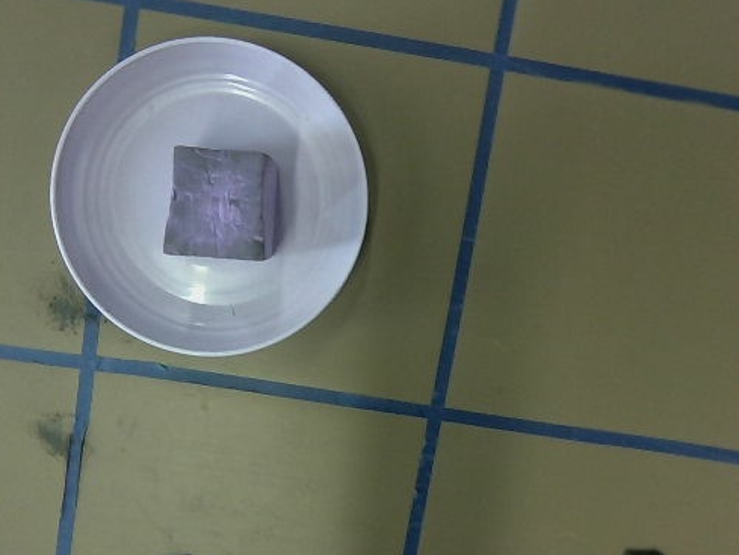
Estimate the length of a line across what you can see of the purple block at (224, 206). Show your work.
True size ≈ 6.2 cm
Endpoints: (221, 257), (229, 150)
Size in the image = √((229 - 221)² + (257 - 150)²) = 107 px
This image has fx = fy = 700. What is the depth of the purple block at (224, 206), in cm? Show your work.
Distance = focal length · true size / size in the image = 700 · 6.2 / 107 = 40.6 cm
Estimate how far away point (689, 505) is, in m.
0.50
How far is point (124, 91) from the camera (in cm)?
43.9
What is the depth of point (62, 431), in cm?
48.3
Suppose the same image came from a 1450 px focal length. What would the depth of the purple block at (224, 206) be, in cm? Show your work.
Distance = focal length · true size / size in the image = 1450 · 6.2 / 107 = 84.0 cm
